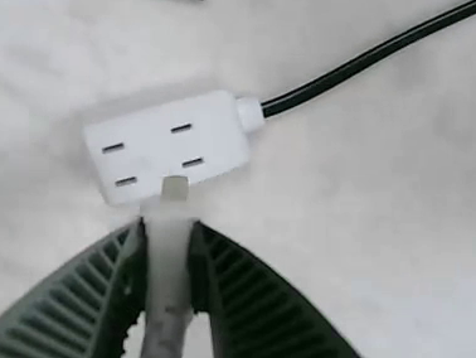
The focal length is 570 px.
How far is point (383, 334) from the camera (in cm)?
23.7
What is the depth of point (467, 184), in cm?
20.1
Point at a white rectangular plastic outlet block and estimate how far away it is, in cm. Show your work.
Location: (192, 136)
Edges: (96, 167), (262, 120)
Size in the image = sqrt((262 - 96)**2 + (167 - 120)**2) = 173 px
Actual size ~ 5.7 cm
Depth = focal length * actual size / size in the image = 570 * 5.7 / 173 = 18.8 cm
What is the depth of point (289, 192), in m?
0.199
